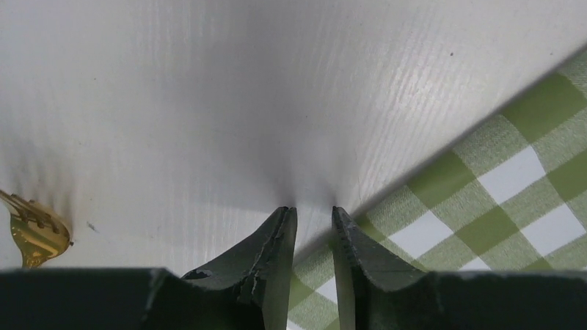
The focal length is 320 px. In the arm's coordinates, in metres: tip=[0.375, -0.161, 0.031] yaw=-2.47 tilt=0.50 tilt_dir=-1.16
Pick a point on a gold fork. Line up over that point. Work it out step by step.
Gold fork: at (39, 229)
Spot straight below the gripper: (314, 198)
Offset right in the image ≈ -0.137 m
Offset up in the image ≈ -0.012 m
Image right, in the arm's axes = (cos(yaw), sin(yaw)) = (cos(-2.47), sin(-2.47)) = (-0.783, -0.622)
Image up, in the arm's axes = (-sin(yaw), cos(yaw)) = (0.622, -0.783)
Move = offset right * image right + offset up * image up = -0.137 * (-0.783, -0.622) + (-0.012) * (0.622, -0.783) = (0.100, 0.095) m
Target = tip + move = (0.375, -0.161) + (0.100, 0.095) = (0.475, -0.066) m
Distance to move = sqrt(0.100^2 + 0.095^2) = 0.138 m
Lined up before moving (within 0.02 m)? 0.138 >= 0.02, so no
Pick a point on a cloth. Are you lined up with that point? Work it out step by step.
Cloth: at (511, 206)
Spot straight below the gripper: (314, 198)
Offset right in the image ≈ 0.100 m
Offset up in the image ≈ -0.007 m
Image right, in the arm's axes = (cos(yaw), sin(yaw)) = (cos(-2.47), sin(-2.47)) = (-0.783, -0.622)
Image up, in the arm's axes = (-sin(yaw), cos(yaw)) = (0.622, -0.783)
Move = offset right * image right + offset up * image up = 0.100 * (-0.783, -0.622) + (-0.007) * (0.622, -0.783) = (-0.083, -0.057) m
Target = tip + move = (0.375, -0.161) + (-0.083, -0.057) = (0.292, -0.218) m
Distance to move = sqrt((-0.083)^2 + (-0.057)^2) = 0.101 m
Lined up (within 0.02 m)? 0.101 >= 0.02, so no
